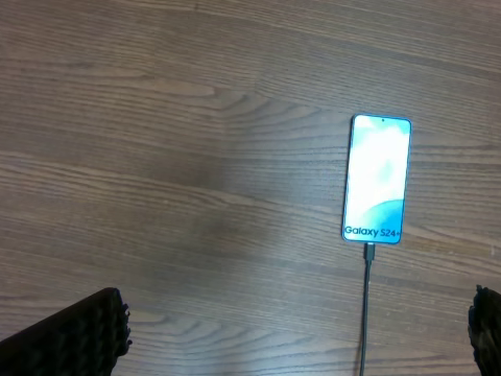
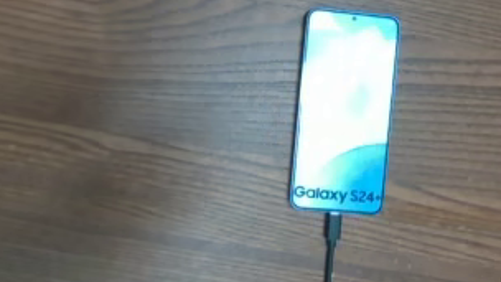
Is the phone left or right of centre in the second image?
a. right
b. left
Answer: a. right
